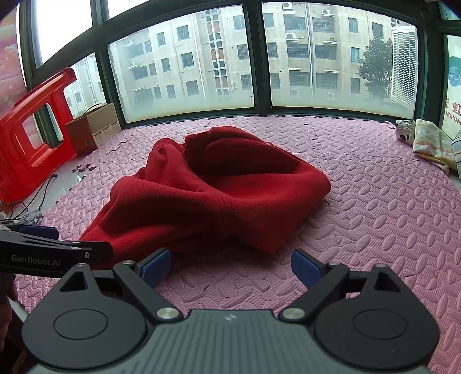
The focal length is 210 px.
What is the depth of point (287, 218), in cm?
21.3
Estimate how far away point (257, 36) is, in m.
0.494
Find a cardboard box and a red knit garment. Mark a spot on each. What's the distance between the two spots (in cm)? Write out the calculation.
Cardboard box: at (88, 131), depth ≈ 57.5 cm
Red knit garment: at (232, 172), depth ≈ 26.6 cm
Difference across the image ≈ 51.1 cm
Depth difference = 57.5 − 26.6 = 30.9 cm
Straight-line distance = √(difference across the image² + depth difference²) = √(51.1² + 30.9²) = 59.7 cm
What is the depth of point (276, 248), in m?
0.212
